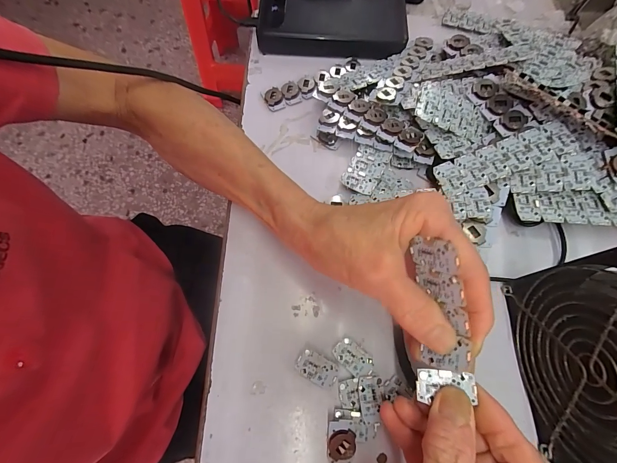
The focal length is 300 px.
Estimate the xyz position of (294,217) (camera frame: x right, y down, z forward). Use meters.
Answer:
(-0.009, -0.008, 0.185)

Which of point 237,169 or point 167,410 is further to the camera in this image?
point 167,410

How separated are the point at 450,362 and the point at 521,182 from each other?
0.547 ft

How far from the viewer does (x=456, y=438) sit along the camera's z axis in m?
0.140

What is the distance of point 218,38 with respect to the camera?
1.414m

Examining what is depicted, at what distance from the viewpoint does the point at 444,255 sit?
0.484 feet

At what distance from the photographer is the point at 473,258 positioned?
15.3 cm

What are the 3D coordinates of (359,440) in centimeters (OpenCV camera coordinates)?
(3.4, 13.7, 20.0)

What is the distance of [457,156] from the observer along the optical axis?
0.822 feet

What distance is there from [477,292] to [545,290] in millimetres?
82

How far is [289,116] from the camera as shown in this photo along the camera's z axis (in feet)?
0.979

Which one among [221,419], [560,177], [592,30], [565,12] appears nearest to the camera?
[221,419]

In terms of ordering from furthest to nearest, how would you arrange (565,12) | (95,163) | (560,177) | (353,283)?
(95,163) → (565,12) → (560,177) → (353,283)

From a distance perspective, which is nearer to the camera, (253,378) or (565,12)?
(253,378)

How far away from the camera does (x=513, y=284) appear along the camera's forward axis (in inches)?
9.19

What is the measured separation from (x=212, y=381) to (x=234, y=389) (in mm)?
17

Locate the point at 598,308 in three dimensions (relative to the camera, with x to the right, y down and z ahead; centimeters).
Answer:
(15.5, 4.1, 16.3)

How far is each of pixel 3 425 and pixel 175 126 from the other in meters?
0.219

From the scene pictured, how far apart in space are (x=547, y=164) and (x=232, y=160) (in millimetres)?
243

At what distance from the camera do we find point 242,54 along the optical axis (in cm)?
146.6

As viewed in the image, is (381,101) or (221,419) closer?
(221,419)

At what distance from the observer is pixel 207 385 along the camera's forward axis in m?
0.215

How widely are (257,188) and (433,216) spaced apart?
0.115 m
